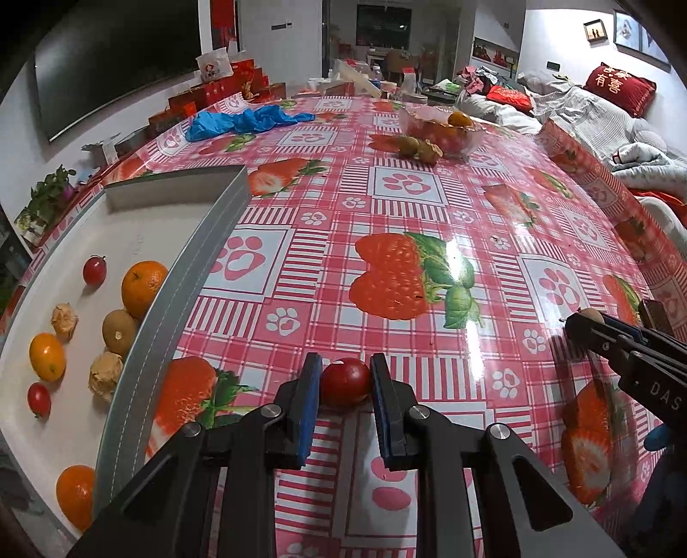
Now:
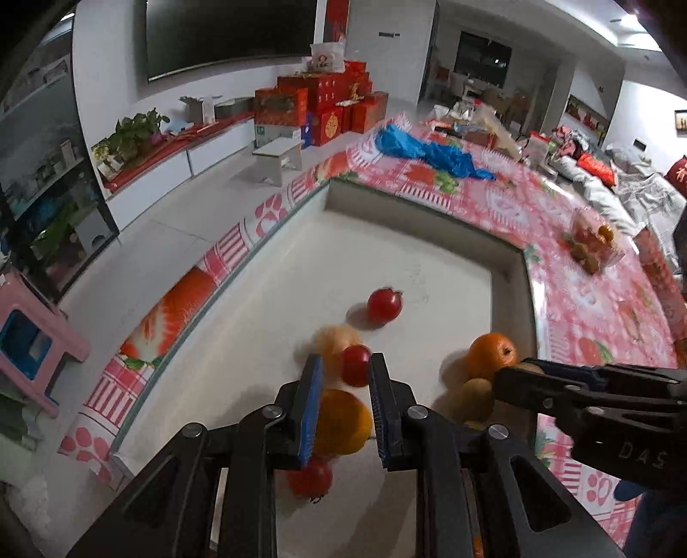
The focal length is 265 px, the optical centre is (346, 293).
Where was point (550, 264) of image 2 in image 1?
[343, 170]
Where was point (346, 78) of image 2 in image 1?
[236, 79]
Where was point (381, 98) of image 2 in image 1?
[277, 89]
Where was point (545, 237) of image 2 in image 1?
[353, 147]
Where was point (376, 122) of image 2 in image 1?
hidden
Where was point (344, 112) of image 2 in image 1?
hidden
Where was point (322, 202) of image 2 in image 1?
[102, 209]
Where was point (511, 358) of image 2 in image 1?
[142, 280]
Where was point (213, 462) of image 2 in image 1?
on the gripper
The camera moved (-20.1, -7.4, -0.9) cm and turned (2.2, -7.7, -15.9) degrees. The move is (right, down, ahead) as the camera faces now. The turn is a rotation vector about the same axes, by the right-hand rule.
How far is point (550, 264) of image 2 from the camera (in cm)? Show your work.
In image 1: (343, 170)
Lens distortion: too large to triangulate
Depth by eye ≈ 26.9 cm
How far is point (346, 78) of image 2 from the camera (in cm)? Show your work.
In image 1: (236, 79)
Lens distortion: too large to triangulate
Depth by eye ≈ 177.3 cm
